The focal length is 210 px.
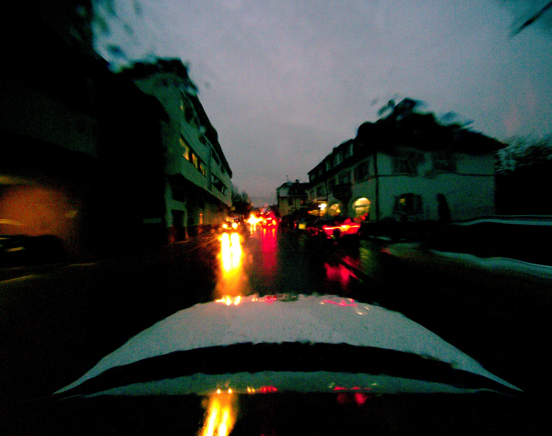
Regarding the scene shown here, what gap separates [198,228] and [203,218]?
2537 millimetres

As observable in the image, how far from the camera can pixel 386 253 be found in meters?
4.63

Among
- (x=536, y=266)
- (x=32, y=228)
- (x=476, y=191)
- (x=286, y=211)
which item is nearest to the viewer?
(x=536, y=266)

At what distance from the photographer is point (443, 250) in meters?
3.12

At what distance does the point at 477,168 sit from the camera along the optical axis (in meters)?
19.3

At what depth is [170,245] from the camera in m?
12.7

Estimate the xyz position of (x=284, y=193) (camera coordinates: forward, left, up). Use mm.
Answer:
(51488, -1219, 5702)

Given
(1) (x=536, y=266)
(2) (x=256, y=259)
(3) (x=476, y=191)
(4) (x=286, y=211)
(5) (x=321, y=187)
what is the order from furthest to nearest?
1. (4) (x=286, y=211)
2. (5) (x=321, y=187)
3. (3) (x=476, y=191)
4. (2) (x=256, y=259)
5. (1) (x=536, y=266)

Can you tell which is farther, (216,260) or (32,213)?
(32,213)

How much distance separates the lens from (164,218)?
12648mm

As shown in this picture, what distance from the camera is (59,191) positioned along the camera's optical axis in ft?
26.4

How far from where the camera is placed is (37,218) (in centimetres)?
809

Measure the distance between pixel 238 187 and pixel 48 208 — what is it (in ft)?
124

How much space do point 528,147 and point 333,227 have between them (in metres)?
28.5

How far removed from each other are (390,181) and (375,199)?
6.22ft

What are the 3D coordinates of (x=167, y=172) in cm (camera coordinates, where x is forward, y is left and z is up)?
(1260, 683, 268)

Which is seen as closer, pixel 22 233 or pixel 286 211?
pixel 22 233

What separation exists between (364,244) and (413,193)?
1195cm

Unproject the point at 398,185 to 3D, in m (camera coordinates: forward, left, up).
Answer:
(18.02, -10.39, 2.73)

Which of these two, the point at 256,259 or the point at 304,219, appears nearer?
the point at 256,259

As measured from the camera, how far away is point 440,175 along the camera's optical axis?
18640 mm

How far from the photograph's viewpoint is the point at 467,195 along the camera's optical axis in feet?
62.5

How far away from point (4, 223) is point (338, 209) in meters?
25.0
